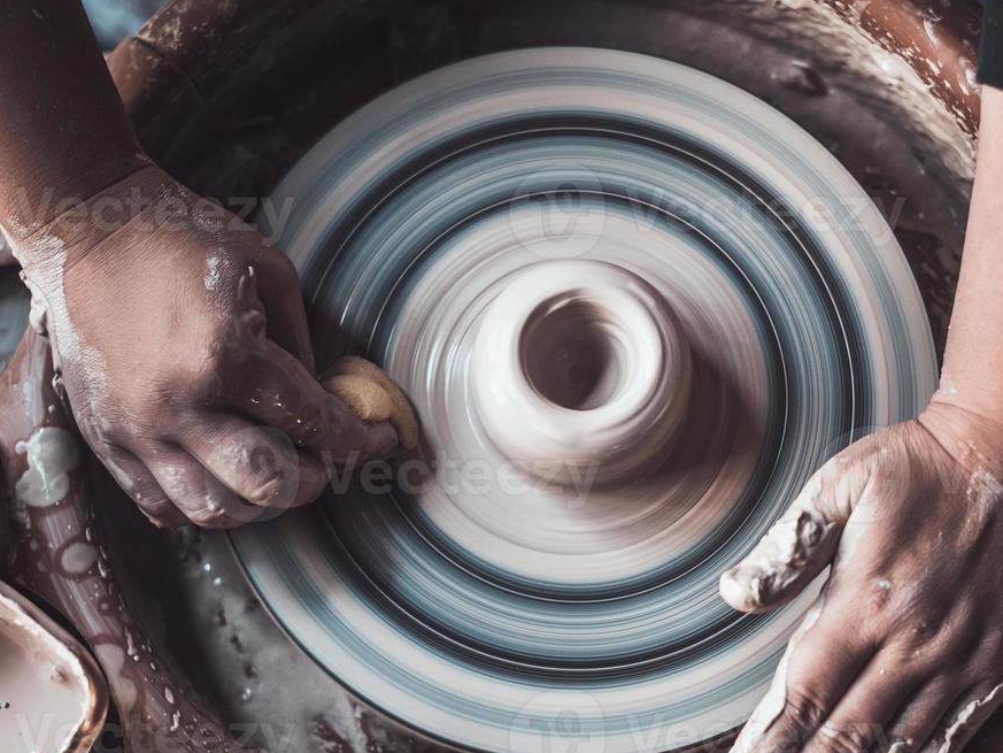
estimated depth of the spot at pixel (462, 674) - 62.6 cm
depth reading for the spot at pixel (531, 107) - 65.9 cm
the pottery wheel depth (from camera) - 63.2 cm
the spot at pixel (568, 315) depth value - 61.2 cm
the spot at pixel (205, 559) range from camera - 65.6 cm
